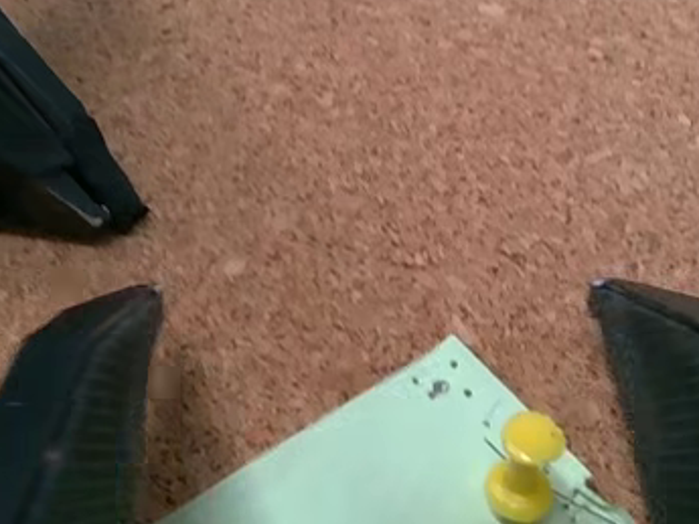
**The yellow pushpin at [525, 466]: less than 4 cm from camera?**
no

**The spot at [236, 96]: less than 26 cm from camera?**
yes

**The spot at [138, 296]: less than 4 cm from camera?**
no

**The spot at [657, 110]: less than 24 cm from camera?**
yes

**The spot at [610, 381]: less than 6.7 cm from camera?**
no

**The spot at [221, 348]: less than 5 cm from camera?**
no

